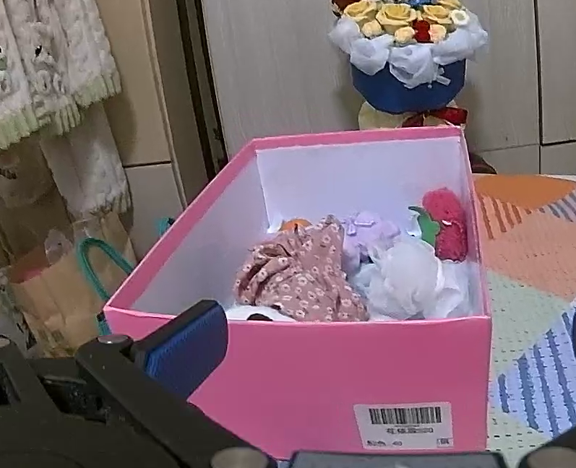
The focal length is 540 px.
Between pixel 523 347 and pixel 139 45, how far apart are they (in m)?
1.110

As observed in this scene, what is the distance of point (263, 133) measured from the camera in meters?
1.146

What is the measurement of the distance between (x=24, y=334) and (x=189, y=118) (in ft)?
2.254

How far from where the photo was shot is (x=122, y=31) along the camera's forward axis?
46.09 inches

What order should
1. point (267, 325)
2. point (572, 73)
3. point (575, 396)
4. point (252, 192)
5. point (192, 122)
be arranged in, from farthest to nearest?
point (192, 122) > point (572, 73) > point (252, 192) > point (575, 396) > point (267, 325)

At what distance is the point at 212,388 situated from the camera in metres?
0.279

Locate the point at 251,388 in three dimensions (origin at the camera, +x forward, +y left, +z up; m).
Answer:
(0.270, 0.021, -0.079)

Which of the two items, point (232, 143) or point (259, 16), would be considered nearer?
point (259, 16)

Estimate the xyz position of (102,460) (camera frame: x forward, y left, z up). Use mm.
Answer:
(63, 25, -30)

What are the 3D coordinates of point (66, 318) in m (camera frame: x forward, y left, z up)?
(1.088, 0.484, -0.188)

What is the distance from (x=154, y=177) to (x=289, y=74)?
0.463m

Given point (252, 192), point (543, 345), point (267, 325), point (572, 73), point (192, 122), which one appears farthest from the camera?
point (192, 122)

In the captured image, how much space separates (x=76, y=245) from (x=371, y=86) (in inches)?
28.25

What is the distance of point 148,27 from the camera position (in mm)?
1165

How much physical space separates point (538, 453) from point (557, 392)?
290mm

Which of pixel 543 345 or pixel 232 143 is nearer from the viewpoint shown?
pixel 543 345

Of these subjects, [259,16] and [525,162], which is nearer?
[259,16]

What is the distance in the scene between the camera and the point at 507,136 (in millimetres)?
1103

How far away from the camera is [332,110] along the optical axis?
111.1 cm

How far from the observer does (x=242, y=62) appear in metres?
1.081

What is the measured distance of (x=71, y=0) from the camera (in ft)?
3.314

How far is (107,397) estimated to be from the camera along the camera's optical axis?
0.083m

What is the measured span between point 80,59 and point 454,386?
106.4 cm
